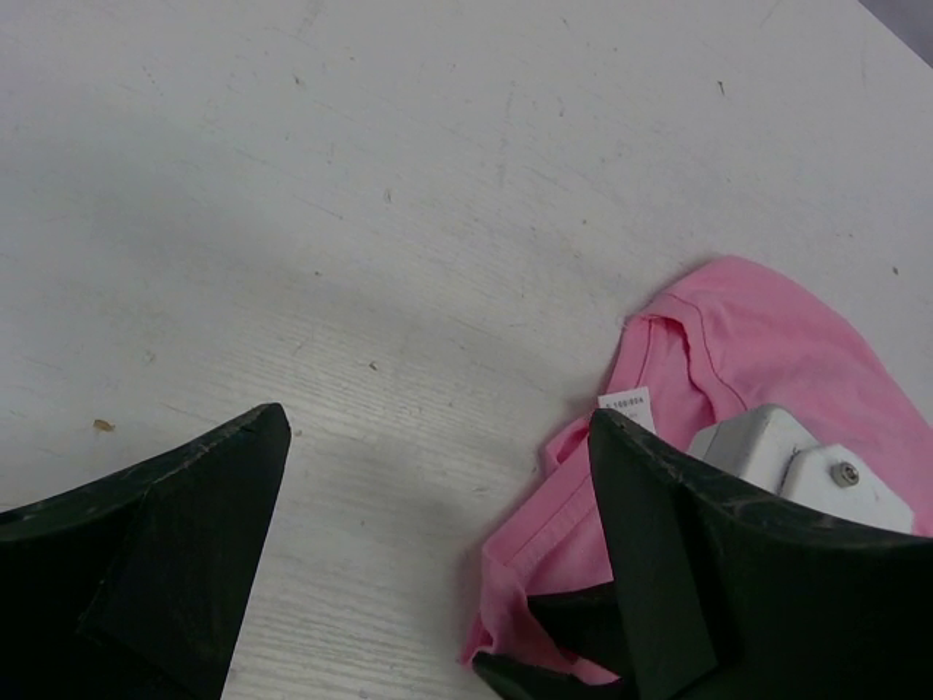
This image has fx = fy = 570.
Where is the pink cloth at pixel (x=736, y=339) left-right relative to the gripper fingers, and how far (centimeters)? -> From here, 16.8 cm right.
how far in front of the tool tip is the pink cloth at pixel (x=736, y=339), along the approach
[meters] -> Estimated 0.137 m.
